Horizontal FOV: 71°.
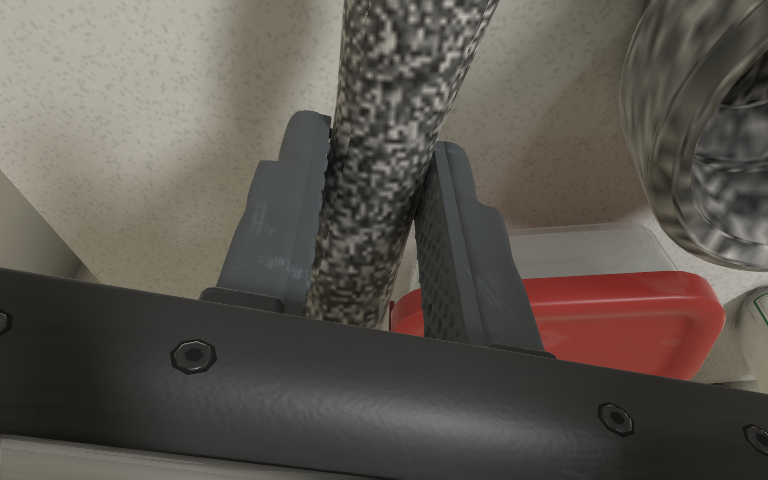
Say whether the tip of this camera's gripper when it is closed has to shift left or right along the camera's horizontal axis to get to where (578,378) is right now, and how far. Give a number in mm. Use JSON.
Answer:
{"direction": "right", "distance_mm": 28}

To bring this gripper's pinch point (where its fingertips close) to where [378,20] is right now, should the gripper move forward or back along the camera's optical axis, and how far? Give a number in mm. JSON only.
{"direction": "back", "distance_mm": 38}

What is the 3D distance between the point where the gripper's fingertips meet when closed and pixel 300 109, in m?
0.13

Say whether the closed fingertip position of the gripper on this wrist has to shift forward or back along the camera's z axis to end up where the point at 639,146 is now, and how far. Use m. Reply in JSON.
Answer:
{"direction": "forward", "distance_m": 0.032}

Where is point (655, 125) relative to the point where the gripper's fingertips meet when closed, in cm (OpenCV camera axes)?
(8.6, -1.3, 1.6)

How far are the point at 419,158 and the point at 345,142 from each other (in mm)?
18

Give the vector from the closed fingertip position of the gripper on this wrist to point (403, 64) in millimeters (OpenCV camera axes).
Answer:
(7, -15, -35)

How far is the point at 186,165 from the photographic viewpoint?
292mm

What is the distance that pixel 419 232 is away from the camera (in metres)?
0.14

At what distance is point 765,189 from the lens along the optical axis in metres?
0.22

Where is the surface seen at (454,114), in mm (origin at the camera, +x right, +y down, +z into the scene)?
(34, -61, 266)

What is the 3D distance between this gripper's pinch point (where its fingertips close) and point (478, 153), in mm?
143

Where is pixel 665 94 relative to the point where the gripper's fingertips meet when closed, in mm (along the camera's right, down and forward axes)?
(87, -21, 11)

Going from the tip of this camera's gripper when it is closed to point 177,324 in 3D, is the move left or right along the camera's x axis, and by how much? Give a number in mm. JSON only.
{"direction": "left", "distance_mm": 21}

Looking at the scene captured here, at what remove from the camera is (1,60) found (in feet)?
0.82

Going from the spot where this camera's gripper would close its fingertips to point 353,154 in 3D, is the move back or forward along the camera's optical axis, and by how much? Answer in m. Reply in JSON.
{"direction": "back", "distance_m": 0.022}

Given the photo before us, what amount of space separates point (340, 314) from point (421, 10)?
79mm

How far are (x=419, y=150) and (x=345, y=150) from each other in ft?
0.06

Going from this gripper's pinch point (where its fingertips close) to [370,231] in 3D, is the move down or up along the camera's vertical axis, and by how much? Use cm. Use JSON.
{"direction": "down", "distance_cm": 2.1}

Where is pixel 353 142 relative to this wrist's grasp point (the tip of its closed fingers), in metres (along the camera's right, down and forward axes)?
(-0.004, 0.000, -0.023)
